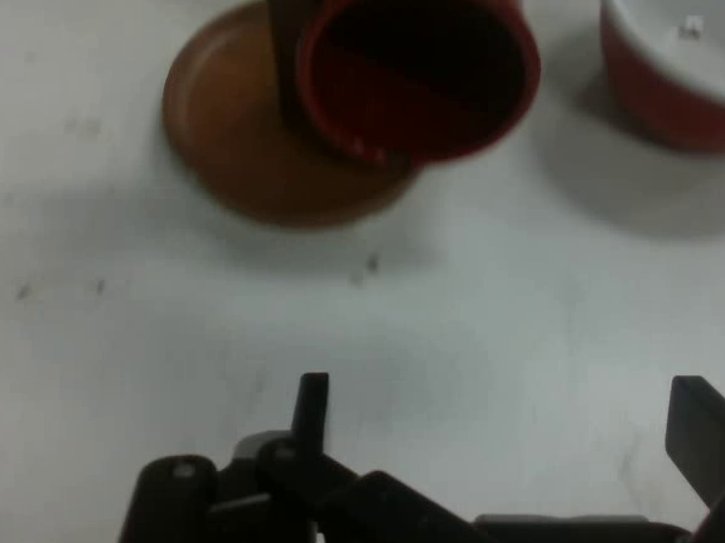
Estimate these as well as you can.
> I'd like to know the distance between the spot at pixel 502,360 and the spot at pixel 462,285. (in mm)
44 mm
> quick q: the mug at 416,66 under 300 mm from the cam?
no
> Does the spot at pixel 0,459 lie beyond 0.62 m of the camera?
no
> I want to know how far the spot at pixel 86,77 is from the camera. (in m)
0.446 m
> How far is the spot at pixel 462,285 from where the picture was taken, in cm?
37.9 cm
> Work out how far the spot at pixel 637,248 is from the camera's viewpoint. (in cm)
39.0 cm
